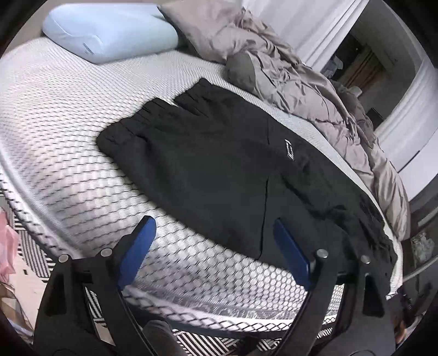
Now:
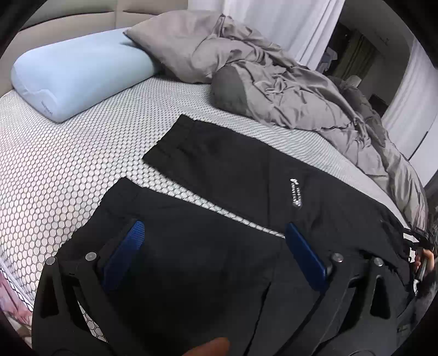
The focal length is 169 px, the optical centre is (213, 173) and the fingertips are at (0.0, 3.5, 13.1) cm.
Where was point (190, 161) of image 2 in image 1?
[212, 108]
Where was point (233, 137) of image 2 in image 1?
[242, 101]
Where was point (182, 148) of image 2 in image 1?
[205, 98]
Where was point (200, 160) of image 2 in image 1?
[220, 108]
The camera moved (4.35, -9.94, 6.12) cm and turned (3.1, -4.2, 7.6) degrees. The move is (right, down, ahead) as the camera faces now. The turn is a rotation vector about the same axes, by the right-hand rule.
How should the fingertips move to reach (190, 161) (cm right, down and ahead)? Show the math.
Same point in image 1: (212, 108)
Lens distortion: too large to triangulate
Depth ≈ 28.7 cm
Right of the camera = (x - centre x) · depth / focal length = (190 - 213) · 28.7 / 169 = -3.9 cm
Down from the camera = (y - centre y) · depth / focal length = (161 - 173) · 28.7 / 169 = -2.0 cm
From the fingertips = (right, down, depth) - fingertips = (-3.9, -2.0, 28.7) - (0.0, 3.5, 13.1) = (-3.9, -5.5, 15.6) cm
Is that point where the fingertips would close? no
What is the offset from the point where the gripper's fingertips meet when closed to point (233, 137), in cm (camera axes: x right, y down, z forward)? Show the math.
Same point in image 1: (242, 101)
Lens distortion: too large to triangulate
Depth ≈ 36.6 cm
Right of the camera = (x - centre x) · depth / focal length = (233 - 213) · 36.6 / 169 = 4.3 cm
Down from the camera = (y - centre y) · depth / focal length = (137 - 173) · 36.6 / 169 = -7.8 cm
From the fingertips = (right, down, depth) - fingertips = (4.3, -7.8, 36.6) - (0.0, 3.5, 13.1) = (4.3, -11.3, 23.5) cm
Is that point where the fingertips would close? no
